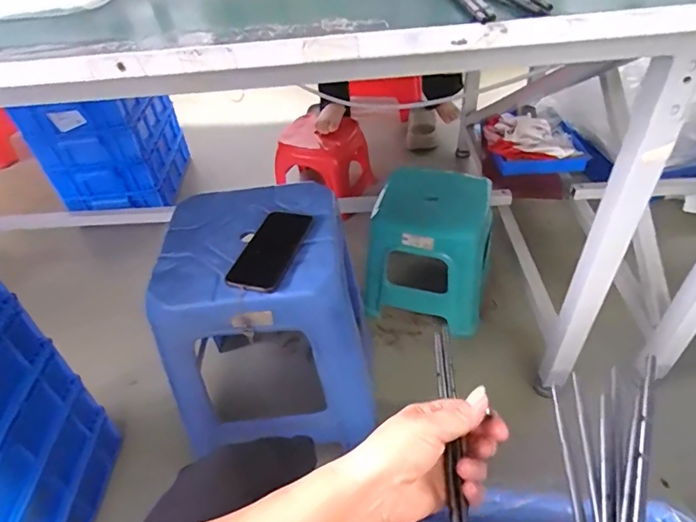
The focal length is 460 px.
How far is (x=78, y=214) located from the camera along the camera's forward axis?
1.338 meters

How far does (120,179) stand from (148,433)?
803 millimetres

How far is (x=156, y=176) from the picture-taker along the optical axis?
1.413 m

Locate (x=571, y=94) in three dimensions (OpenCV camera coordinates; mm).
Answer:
(672, -502, 1395)

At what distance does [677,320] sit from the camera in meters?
0.814

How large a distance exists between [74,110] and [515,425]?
1.310m

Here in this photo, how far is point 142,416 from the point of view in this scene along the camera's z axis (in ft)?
3.238

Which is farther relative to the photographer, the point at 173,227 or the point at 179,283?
the point at 173,227

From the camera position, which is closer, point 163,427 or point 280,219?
point 280,219

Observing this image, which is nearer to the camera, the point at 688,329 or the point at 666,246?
the point at 688,329

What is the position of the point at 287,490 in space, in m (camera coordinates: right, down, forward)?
(-0.045, 0.170, 0.344)

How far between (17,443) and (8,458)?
0.024 m

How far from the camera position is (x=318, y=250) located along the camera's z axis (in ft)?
2.236

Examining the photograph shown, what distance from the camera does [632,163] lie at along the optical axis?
59.0cm

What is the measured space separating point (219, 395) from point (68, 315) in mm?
819

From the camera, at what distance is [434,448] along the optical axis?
34.7 centimetres

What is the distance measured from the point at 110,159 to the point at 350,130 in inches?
27.86

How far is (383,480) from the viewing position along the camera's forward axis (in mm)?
332

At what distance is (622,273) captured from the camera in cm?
91.1

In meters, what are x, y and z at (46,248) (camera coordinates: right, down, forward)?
(-0.919, -0.038, 1.415)

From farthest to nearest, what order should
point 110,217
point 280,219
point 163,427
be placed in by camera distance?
point 110,217 → point 163,427 → point 280,219

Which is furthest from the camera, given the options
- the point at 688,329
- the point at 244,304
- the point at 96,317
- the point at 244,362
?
the point at 96,317

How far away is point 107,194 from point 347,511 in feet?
4.683
